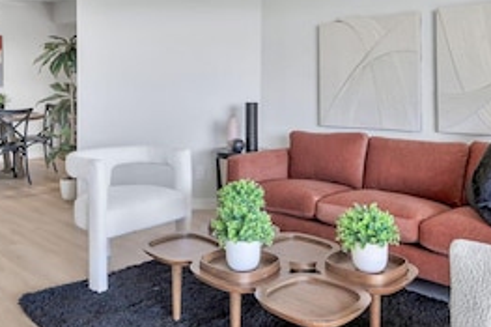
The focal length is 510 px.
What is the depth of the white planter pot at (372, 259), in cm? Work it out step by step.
Edge pixels: (349, 254), (389, 254)
Physical span ≈ 16.6 cm
Span in the image = 389 − 349 = 40 px
Depth = focal length × physical span ÷ span in the image = 510 × 16.6 ÷ 40 = 211.7 cm
